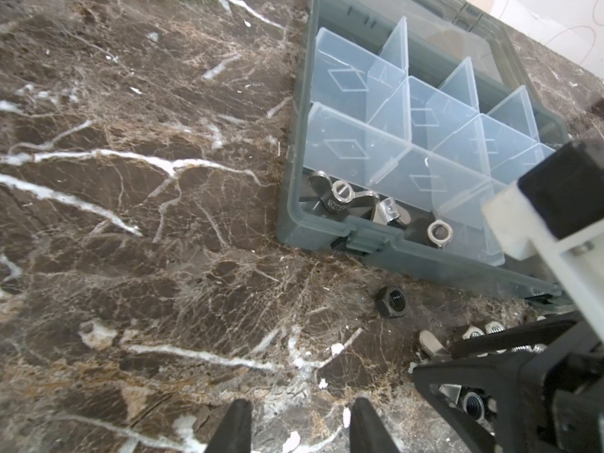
**Question:** Does the black nut at (393, 300) lie within pixel columns width / 2 to width?
(A) yes
(B) no
**Answer:** A

**Question:** If the camera pans steadily, which direction, right or left, makes the black nut at (393, 300) drop out of view soonest?
(A) right
(B) left
**Answer:** B

